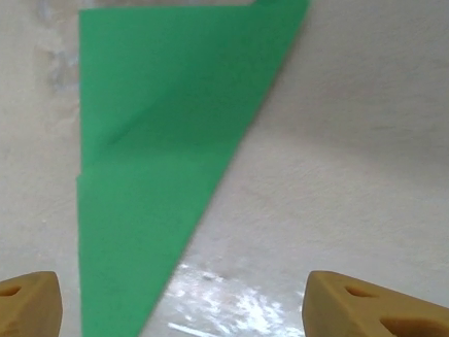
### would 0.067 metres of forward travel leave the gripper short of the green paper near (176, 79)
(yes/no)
Yes.

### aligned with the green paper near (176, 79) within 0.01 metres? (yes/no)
No.

